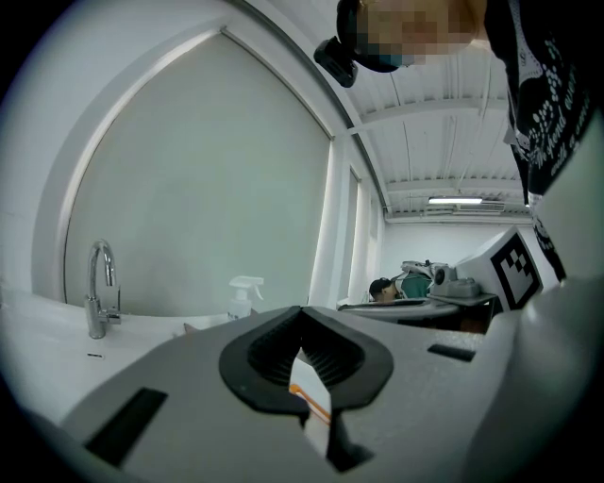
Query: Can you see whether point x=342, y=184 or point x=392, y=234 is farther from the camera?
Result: Point x=392, y=234.
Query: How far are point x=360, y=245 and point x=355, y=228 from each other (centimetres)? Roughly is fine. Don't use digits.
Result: Twenty-eight centimetres.
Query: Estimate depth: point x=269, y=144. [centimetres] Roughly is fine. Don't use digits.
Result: Eighty-five centimetres.
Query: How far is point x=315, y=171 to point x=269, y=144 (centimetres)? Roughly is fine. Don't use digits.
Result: Fifty-six centimetres.
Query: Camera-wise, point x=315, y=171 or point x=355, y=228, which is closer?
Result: Point x=315, y=171.
